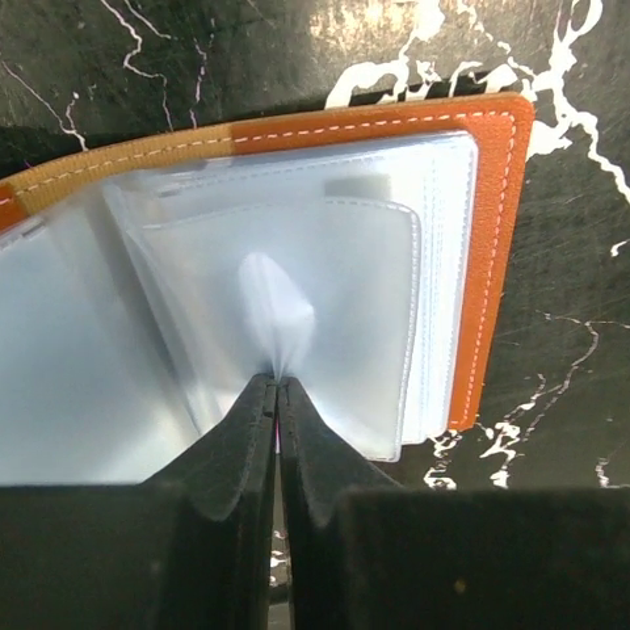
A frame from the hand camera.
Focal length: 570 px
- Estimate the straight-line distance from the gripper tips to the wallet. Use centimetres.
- About 6.5 cm from the wallet.
